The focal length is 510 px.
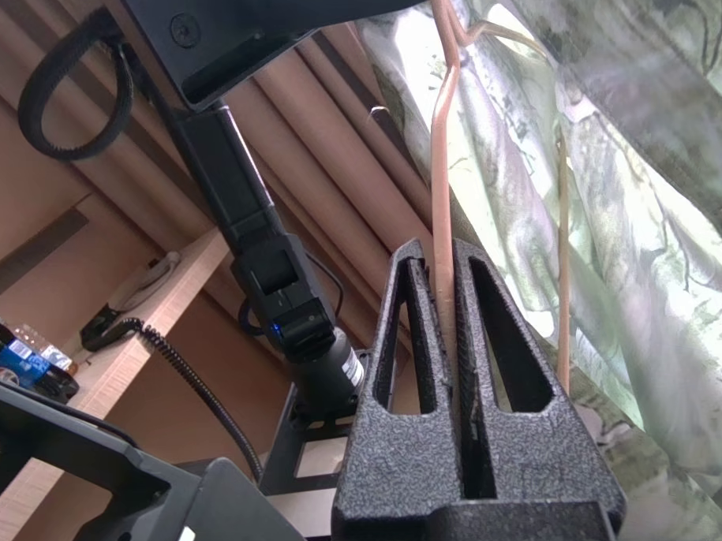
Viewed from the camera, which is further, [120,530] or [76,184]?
[76,184]

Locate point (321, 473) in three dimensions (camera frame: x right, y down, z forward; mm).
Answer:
(-44, 228, 571)

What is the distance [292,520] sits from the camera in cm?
52.3

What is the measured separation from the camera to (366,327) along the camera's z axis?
4.814 feet

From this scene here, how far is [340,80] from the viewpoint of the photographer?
3.699 ft

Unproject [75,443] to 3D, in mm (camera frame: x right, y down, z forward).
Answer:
(-158, 97, 293)

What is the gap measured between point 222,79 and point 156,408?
1.36 m

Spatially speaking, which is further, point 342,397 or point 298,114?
point 298,114

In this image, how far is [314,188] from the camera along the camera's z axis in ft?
4.01

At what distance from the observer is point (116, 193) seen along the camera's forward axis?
137.5 cm

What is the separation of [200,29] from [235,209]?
338 millimetres

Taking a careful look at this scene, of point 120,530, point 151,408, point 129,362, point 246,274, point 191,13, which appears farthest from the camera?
point 151,408

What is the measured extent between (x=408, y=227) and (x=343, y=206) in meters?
0.17

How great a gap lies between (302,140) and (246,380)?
2.613 ft

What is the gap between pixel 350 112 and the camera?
3.784 ft

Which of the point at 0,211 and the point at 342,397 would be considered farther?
the point at 0,211

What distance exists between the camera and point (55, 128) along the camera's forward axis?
1.32 meters

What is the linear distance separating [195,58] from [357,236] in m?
1.08

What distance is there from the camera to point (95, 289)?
4.346 feet

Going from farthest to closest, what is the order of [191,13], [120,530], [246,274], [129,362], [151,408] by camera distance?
[151,408], [129,362], [246,274], [120,530], [191,13]

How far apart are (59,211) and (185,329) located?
0.44 meters

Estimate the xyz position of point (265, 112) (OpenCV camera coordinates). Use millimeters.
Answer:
(-214, -358, 1173)

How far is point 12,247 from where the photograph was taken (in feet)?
4.02
